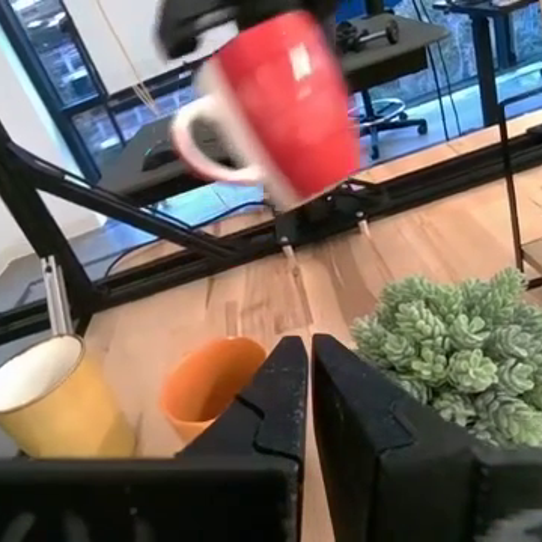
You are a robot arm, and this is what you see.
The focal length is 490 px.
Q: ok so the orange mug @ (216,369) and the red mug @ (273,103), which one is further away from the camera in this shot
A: orange mug
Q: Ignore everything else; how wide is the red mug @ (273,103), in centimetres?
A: 12
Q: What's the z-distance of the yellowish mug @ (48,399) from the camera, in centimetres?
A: 38
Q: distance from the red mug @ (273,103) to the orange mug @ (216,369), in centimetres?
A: 21
